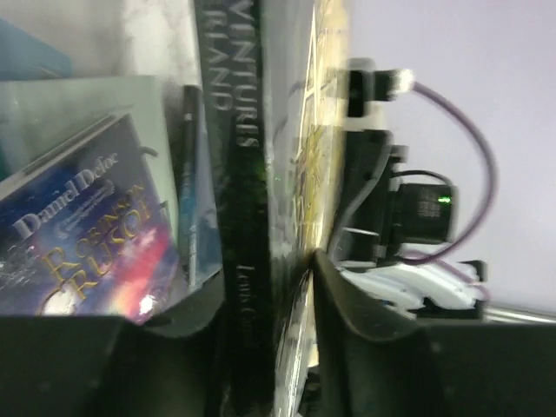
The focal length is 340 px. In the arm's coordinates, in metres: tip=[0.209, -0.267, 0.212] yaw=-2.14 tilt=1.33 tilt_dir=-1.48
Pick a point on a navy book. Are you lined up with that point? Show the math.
Navy book: at (88, 248)
Going straight down, the gripper lands at: (52, 227)
Error right in the picture: about 0.022 m
Error up in the picture: about -0.020 m
Picture right, in the arm's axes = (cos(yaw), sin(yaw)) = (cos(-2.14), sin(-2.14)) = (-0.539, -0.842)
Picture up, in the arm's axes = (-sin(yaw), cos(yaw)) = (0.842, -0.539)
Move = error right * picture right + error up * picture up = 0.022 * (-0.539, -0.842) + (-0.020) * (0.842, -0.539) = (-0.029, -0.008) m
Goal = tip + move = (0.209, -0.267) + (-0.029, -0.008) = (0.180, -0.275) m
Length of the move = sqrt((-0.029)^2 + (-0.008)^2) = 0.030 m
Lined up (within 0.02 m)? 0.030 >= 0.02, so no
